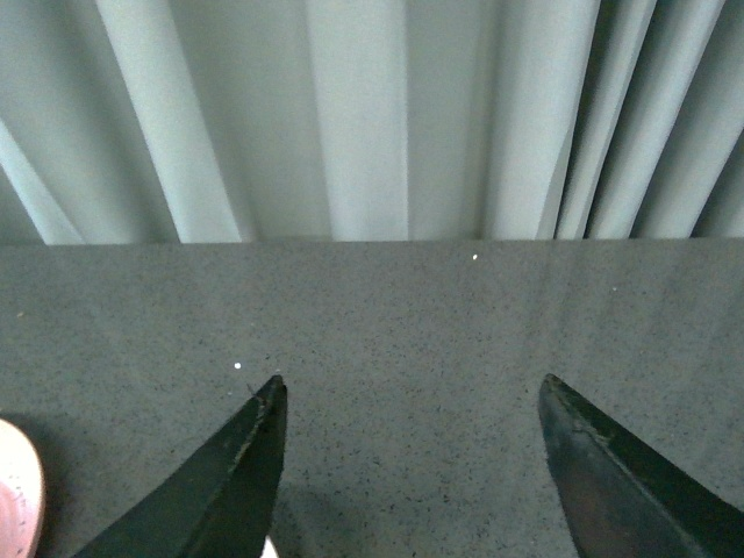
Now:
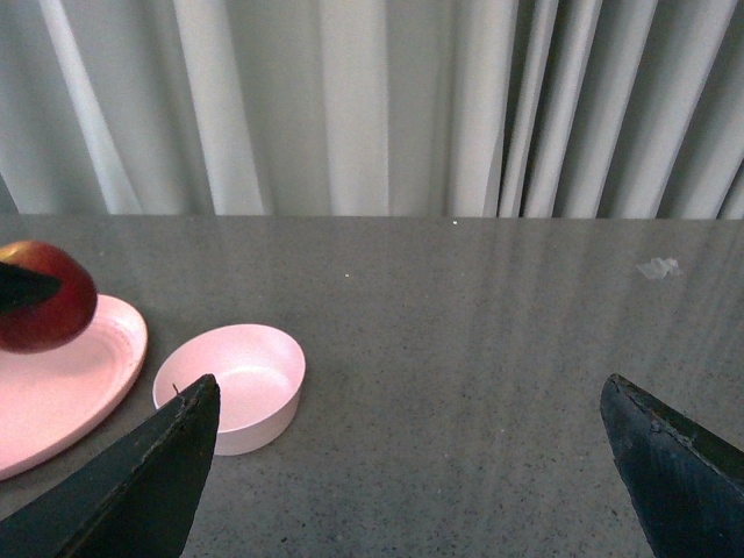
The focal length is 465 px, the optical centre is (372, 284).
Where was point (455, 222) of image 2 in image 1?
[497, 246]
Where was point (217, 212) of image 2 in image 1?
[182, 240]
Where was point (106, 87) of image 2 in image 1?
[0, 85]
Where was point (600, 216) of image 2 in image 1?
[692, 235]
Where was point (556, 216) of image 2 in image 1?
[632, 237]
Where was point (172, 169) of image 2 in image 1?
[117, 189]
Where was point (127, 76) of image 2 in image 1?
[29, 67]
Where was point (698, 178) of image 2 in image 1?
out of view
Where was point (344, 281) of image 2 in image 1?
[351, 365]
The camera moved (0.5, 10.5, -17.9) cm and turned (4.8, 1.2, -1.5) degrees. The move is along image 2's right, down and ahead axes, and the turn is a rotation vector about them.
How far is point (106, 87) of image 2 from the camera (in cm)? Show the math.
Same point in image 1: (0, 85)
Lens distortion: small
With the camera's turn undone = (0, 85) rotated by (-4.8, -1.2, 1.5) degrees = (1, 117)
Disparity in x = 1 - 106 = -105 px
Pixels from centre = 1 - 372 = -371 px
Depth = (focal length × move right - pixels from centre × move ahead) / disparity = (465 × 0.5 - (-371) × (-17.9)) / (-105) = (232.5 - 6640.9) / (-105) = -6408.4 / (-105) = 61.0 cm
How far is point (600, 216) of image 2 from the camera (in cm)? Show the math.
Same point in image 1: (692, 235)
Lens distortion: small
With the camera's turn undone = (692, 235) rotated by (-4.8, -1.2, 1.5) degrees = (677, 283)
Disparity in x = 677 - 600 = 77 px
Pixels from centre = 677 - 372 = 305 px
Depth = (focal length × move right - pixels from centre × move ahead) / disparity = (465 × 0.5 - 305 × (-17.9)) / 77 = (232.5 - (-5459.5)) / 77 = 5692 / 77 = 73.9 cm
